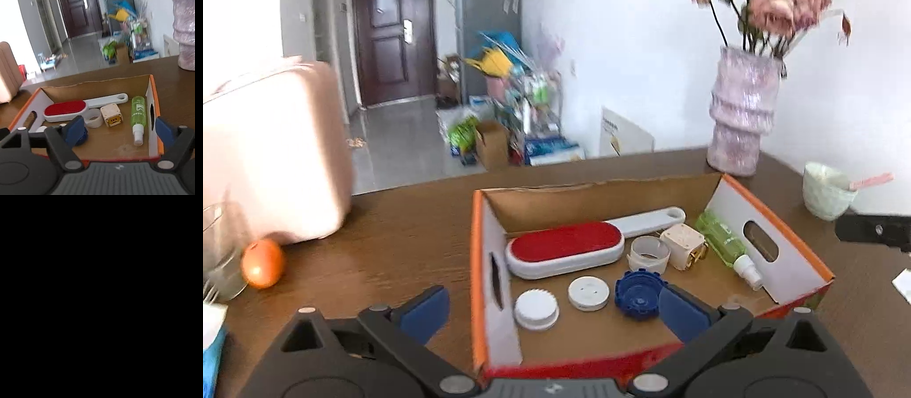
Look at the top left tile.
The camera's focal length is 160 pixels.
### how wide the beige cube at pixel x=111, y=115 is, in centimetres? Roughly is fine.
4 centimetres.

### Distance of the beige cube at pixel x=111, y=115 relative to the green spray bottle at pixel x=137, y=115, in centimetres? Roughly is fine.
6 centimetres.

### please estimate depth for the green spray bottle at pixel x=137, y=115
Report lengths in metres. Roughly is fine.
0.33 metres.

